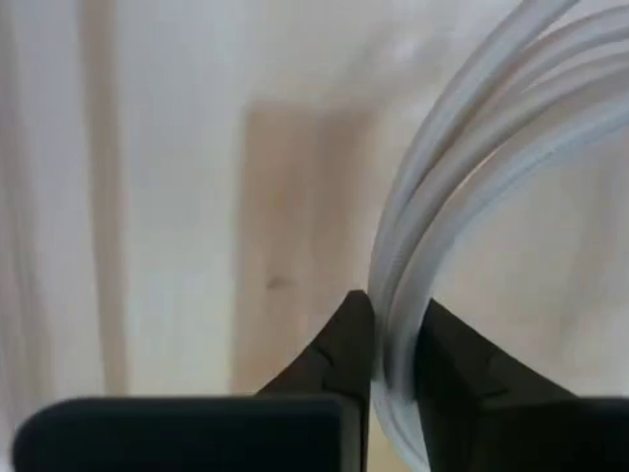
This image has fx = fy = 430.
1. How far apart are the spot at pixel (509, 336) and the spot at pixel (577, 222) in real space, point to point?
2.0 inches
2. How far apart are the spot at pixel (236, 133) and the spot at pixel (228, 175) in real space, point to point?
0.5 inches
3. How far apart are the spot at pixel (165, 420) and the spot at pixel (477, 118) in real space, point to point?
3.0 inches
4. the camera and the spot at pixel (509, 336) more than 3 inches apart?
yes
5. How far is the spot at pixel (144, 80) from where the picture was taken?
4.8 inches
